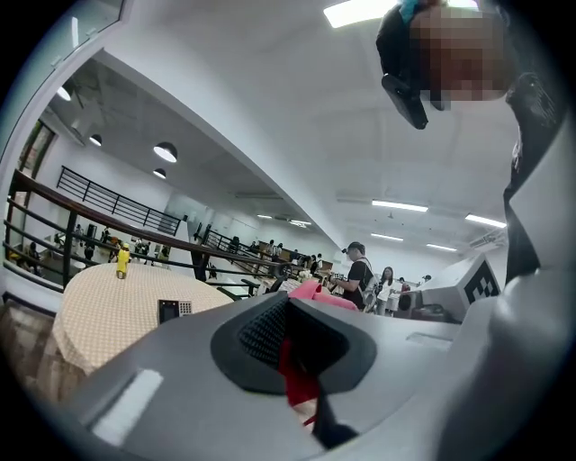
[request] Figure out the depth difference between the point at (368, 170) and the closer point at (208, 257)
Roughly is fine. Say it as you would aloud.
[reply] One hundred seventy-four centimetres
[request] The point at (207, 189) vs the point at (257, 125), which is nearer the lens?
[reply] The point at (257, 125)
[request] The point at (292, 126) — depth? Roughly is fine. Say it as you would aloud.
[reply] Two hundred forty-four centimetres
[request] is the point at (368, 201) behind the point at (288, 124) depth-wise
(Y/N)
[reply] Y
